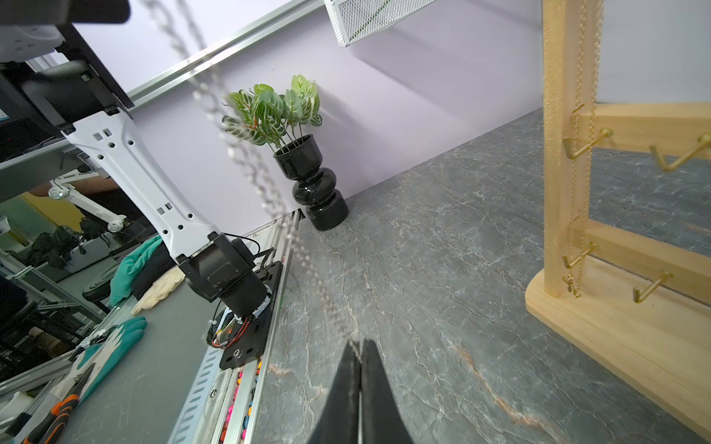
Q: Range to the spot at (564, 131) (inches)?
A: ~6.3 in
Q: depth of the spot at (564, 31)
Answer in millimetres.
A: ~136 mm
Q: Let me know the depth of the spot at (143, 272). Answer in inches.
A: ~28.1 in
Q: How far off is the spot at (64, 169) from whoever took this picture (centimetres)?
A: ~28.7 cm
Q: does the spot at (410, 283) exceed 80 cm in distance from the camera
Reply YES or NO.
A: NO
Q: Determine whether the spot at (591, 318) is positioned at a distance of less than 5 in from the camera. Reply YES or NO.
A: NO
